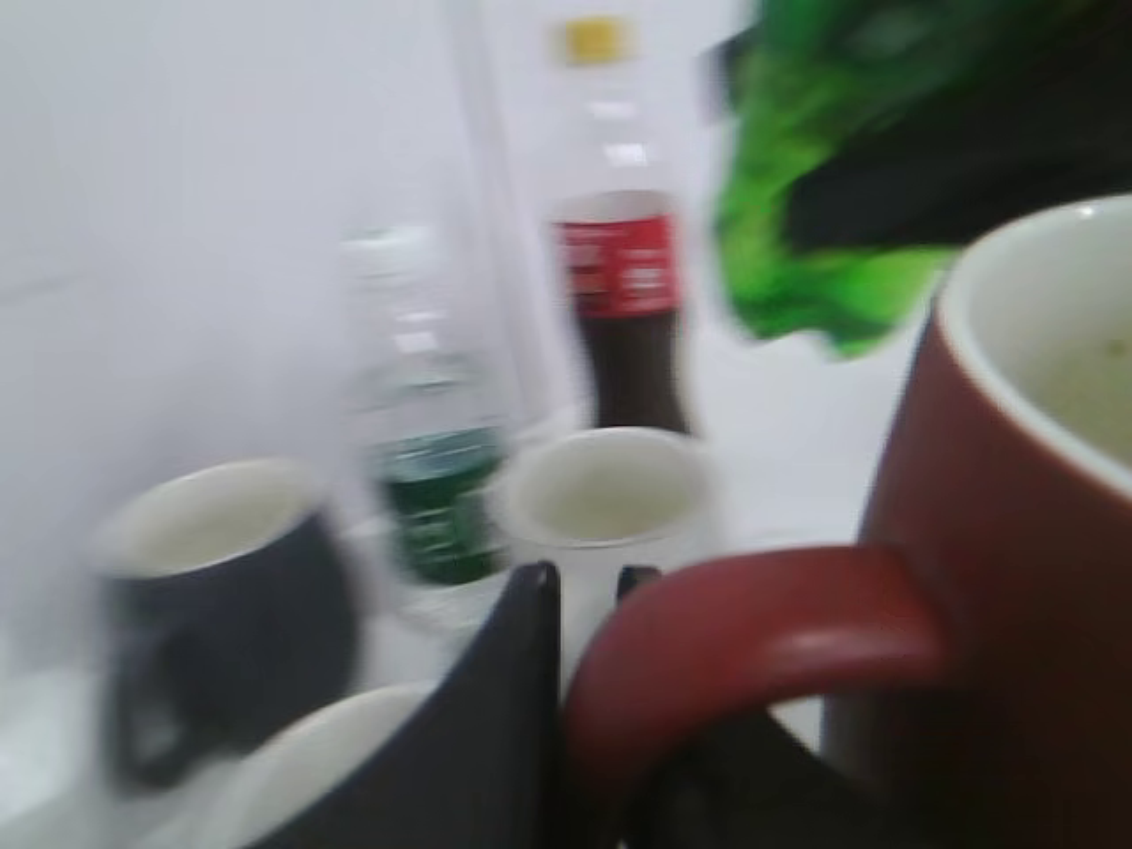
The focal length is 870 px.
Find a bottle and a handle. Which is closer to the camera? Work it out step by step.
Bottle: pixel (614, 229), depth ~ 38.3 cm
Handle: pixel (720, 637), depth ~ 6.9 cm
Depths: 6.9 < 38.3
Answer: handle
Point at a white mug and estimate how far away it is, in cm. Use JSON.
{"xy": [595, 503], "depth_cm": 35.1}
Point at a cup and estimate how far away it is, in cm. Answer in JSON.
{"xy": [221, 561], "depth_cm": 30.4}
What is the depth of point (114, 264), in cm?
37.4
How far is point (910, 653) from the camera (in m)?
0.067
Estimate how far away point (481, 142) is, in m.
0.500
